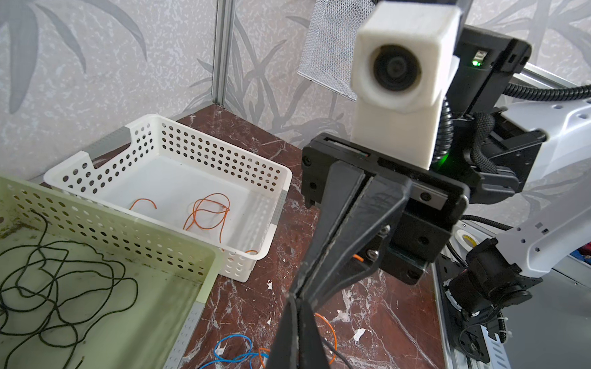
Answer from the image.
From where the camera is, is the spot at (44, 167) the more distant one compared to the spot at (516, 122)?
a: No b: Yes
b
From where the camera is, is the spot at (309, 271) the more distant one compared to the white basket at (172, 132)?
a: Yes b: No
b
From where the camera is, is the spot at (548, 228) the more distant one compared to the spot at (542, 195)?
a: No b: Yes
a
